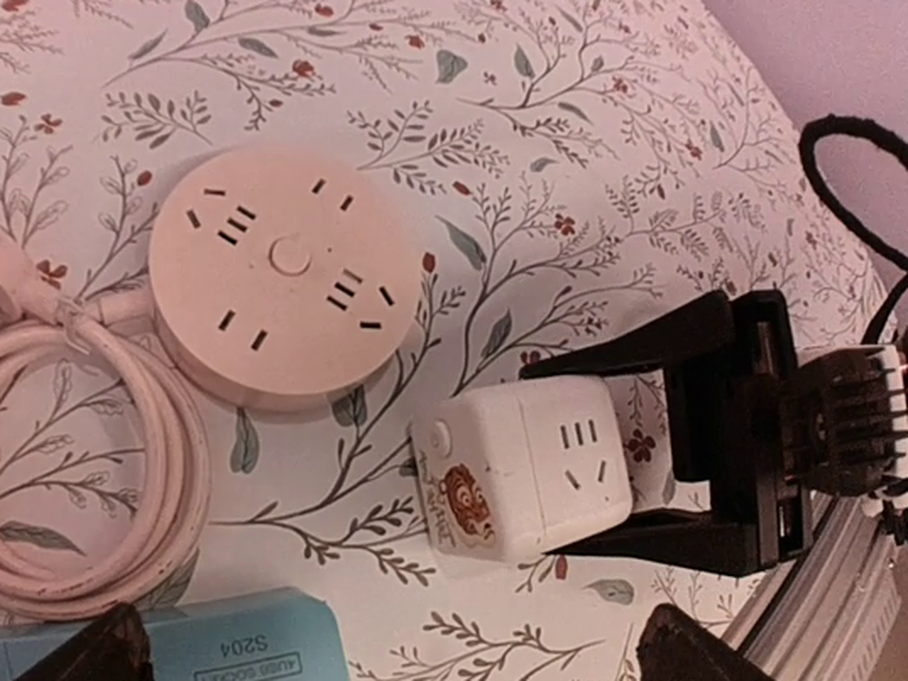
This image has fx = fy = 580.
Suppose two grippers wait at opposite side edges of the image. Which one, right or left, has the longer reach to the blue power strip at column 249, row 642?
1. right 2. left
1

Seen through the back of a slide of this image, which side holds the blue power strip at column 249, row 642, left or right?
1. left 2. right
2

